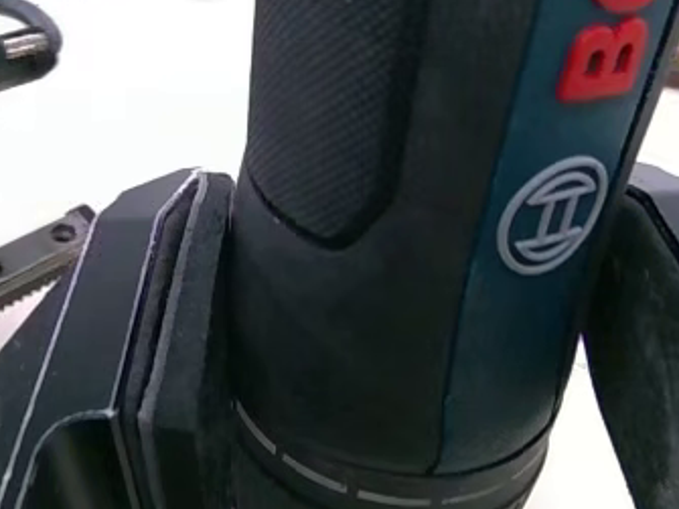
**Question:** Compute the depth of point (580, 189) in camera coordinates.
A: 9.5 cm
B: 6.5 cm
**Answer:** B: 6.5 cm

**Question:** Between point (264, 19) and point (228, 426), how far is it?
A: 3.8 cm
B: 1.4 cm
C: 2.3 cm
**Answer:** A: 3.8 cm

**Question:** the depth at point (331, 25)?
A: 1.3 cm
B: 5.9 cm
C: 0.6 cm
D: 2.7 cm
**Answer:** B: 5.9 cm

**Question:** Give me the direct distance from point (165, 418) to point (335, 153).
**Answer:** 2.4 cm.

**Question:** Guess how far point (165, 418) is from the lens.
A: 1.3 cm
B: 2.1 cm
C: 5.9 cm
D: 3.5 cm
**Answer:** C: 5.9 cm

